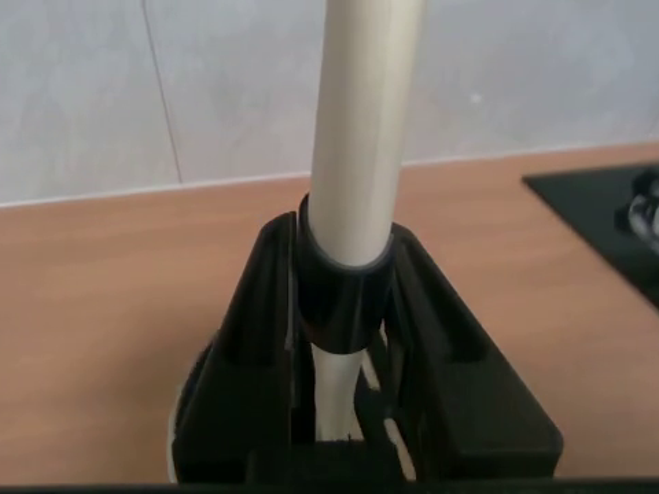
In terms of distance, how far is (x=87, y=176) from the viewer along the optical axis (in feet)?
2.172

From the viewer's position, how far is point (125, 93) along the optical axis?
60.2 centimetres

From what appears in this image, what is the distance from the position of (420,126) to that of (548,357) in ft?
1.377

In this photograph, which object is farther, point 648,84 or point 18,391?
point 648,84

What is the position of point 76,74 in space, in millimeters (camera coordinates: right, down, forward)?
(-335, -228, 569)

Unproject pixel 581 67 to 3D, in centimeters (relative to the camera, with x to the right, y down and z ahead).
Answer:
(41.7, -29.7, 75.9)

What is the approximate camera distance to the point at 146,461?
0.355m

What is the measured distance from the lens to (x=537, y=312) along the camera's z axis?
21.28 inches

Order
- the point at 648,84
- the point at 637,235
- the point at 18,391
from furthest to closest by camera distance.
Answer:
1. the point at 648,84
2. the point at 637,235
3. the point at 18,391

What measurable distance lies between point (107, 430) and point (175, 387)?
0.066 meters

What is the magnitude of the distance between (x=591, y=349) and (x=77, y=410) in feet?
1.742

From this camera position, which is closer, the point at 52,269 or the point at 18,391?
the point at 18,391

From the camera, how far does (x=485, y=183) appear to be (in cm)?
75.0

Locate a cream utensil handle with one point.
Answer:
(361, 124)

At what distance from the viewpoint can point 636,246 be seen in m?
0.649

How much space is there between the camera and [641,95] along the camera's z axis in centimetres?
83.6

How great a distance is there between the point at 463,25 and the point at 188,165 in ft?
1.513

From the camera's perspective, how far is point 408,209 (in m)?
0.674
